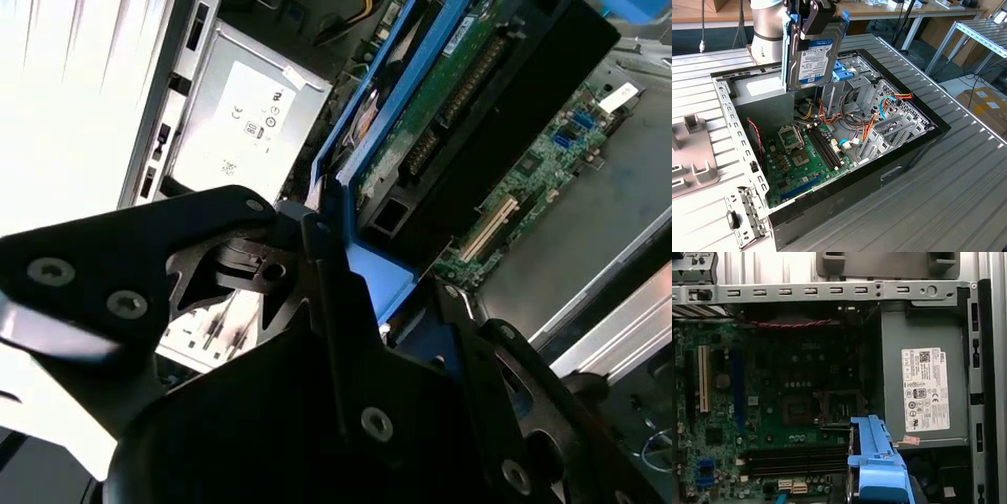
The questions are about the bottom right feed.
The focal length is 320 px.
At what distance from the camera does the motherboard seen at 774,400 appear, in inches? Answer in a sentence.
The camera sees the motherboard seen at 774,400 at a depth of 17.0 inches.

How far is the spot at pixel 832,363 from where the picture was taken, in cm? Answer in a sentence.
From the lens, the spot at pixel 832,363 is about 43.1 centimeters away.

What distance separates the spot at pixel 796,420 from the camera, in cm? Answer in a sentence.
The range from the camera to the spot at pixel 796,420 is 43.3 centimeters.

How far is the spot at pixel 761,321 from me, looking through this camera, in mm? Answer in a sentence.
Looking through the camera, the spot at pixel 761,321 is about 291 millimeters away.

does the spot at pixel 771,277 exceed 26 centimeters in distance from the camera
Yes

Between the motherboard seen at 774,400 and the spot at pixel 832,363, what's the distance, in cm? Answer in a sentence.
The real-world distance between the motherboard seen at 774,400 and the spot at pixel 832,363 is approximately 9.1 centimeters.

